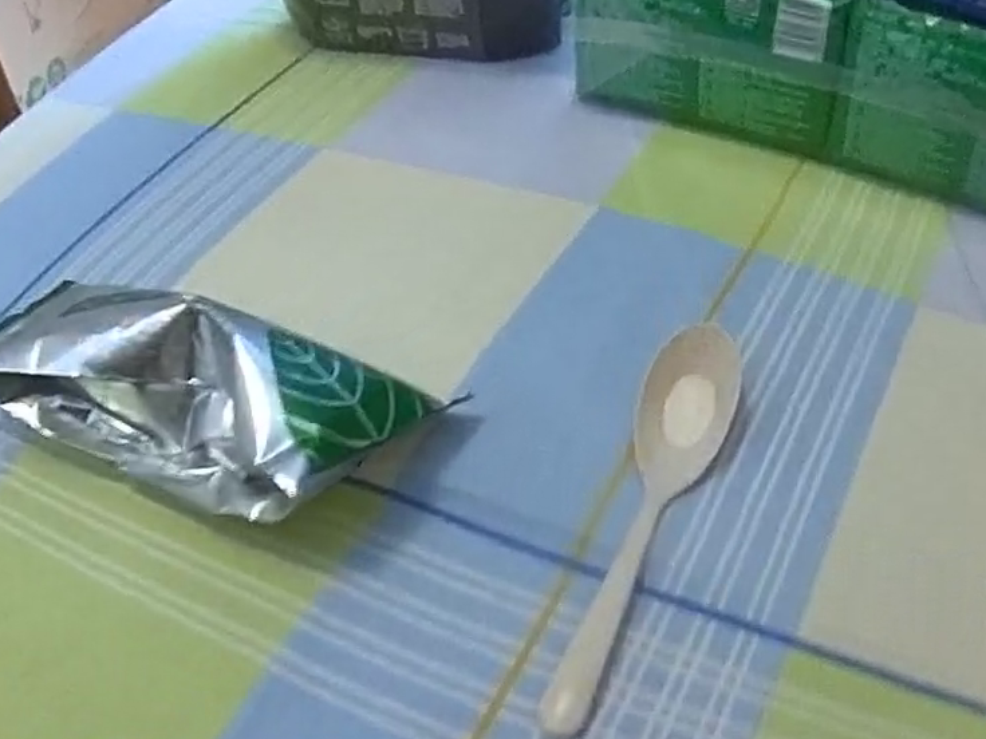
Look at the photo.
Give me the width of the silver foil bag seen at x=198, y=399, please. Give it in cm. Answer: about 7 cm
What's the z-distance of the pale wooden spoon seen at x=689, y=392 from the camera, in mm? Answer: about 350 mm
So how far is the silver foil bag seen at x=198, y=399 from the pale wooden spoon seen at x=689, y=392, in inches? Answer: about 7 in
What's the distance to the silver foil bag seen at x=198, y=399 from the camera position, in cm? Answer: about 33 cm
